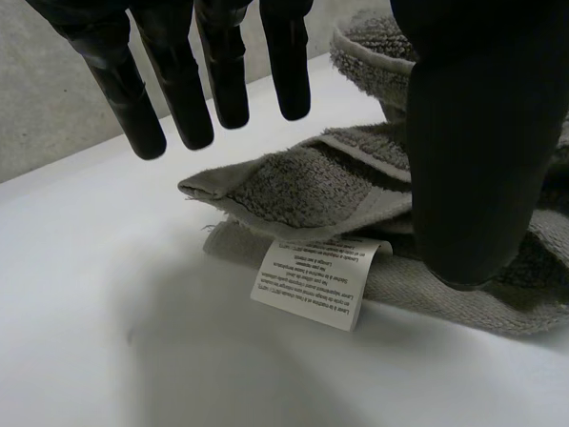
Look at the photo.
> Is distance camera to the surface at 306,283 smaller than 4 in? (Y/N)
N
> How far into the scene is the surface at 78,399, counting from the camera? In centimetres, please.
13.5 cm
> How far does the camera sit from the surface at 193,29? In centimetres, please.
62.5 cm
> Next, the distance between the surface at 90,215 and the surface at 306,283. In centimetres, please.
23.6 cm
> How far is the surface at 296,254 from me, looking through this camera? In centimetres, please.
14.7 cm
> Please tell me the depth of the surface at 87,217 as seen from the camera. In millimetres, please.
302 mm
